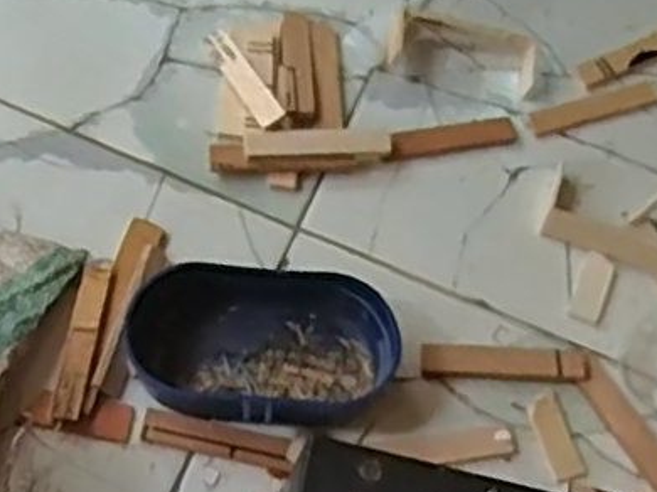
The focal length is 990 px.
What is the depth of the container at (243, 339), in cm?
59.7
